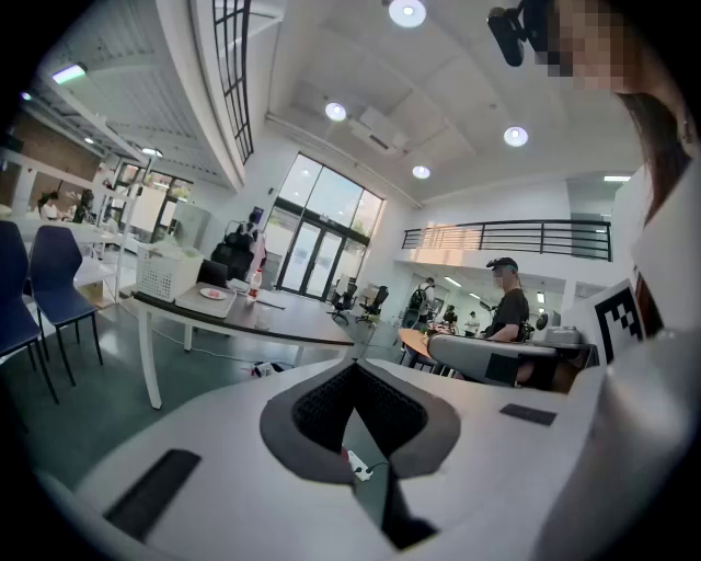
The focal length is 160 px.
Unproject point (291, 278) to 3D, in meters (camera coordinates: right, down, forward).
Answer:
(-1.852, 0.036, 4.852)

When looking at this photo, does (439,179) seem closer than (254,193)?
No

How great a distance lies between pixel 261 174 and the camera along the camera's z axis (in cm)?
373.8

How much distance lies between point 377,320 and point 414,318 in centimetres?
208.3

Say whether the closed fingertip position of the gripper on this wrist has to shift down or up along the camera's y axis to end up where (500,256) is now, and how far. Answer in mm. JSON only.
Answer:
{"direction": "up", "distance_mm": 525}

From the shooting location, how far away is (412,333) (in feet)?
5.785

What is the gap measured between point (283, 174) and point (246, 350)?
14.615 feet

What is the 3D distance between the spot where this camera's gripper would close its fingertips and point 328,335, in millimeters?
914

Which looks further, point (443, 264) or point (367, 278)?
point (367, 278)

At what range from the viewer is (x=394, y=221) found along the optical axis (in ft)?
18.829

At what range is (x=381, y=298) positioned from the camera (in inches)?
170.54

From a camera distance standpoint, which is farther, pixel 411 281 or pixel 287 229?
pixel 411 281

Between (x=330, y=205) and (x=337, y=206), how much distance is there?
0.853ft

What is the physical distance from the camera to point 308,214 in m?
4.730

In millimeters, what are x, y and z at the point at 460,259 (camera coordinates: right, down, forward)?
(2809, -485, 3887)

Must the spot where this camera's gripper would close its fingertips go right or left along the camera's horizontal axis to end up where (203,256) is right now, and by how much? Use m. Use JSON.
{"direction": "left", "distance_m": 0.893}

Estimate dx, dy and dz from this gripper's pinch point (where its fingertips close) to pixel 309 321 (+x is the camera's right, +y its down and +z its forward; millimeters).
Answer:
(-301, 243, 967)

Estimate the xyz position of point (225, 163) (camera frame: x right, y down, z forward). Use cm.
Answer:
(-240.8, -214.9, 229.3)

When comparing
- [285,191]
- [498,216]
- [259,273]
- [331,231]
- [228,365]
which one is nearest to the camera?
[259,273]

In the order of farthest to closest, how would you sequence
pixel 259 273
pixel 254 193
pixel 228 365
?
pixel 254 193
pixel 228 365
pixel 259 273

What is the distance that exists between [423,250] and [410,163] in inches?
113.14

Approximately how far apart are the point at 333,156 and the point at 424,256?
4.260 m

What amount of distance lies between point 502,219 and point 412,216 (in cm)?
328.7

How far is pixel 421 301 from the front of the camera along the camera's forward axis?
298.4 cm

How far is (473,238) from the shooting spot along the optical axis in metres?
3.731

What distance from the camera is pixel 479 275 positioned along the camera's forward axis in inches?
147.25

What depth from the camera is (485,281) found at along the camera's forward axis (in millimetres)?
3810
